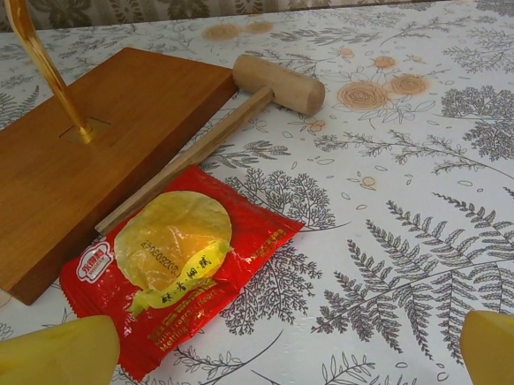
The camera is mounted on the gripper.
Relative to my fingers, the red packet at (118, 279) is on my left.
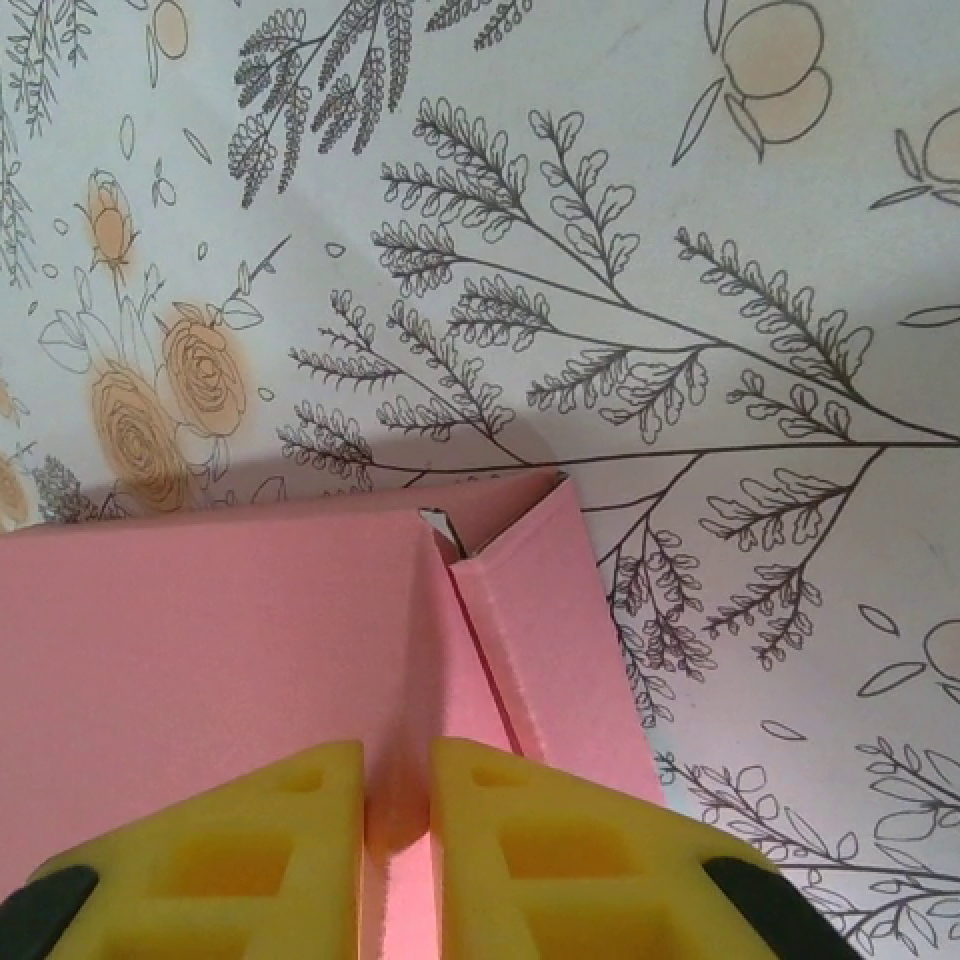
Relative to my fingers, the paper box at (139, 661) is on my left.
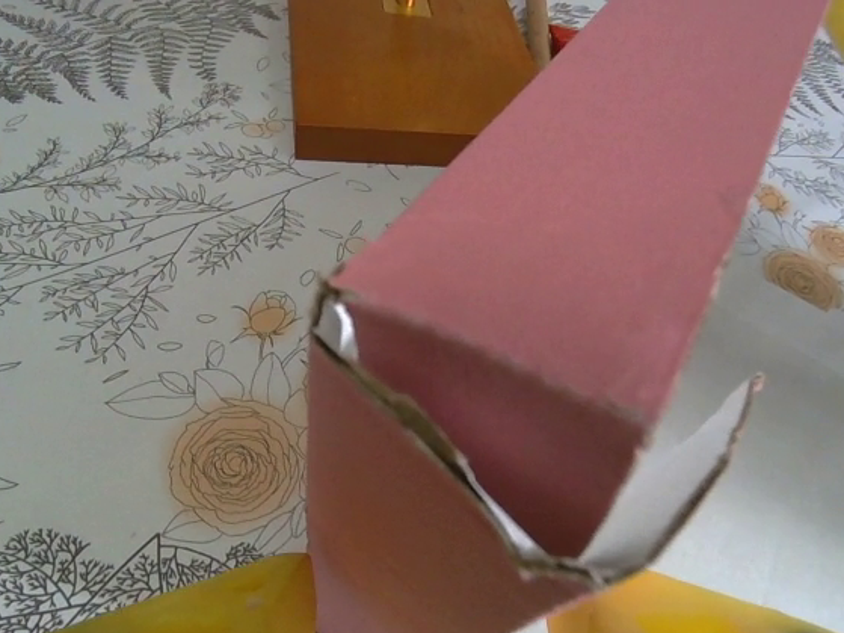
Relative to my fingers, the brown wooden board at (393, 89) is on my left.
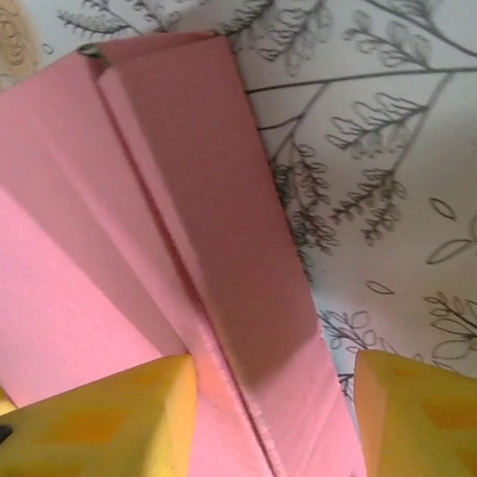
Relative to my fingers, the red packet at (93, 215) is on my left.
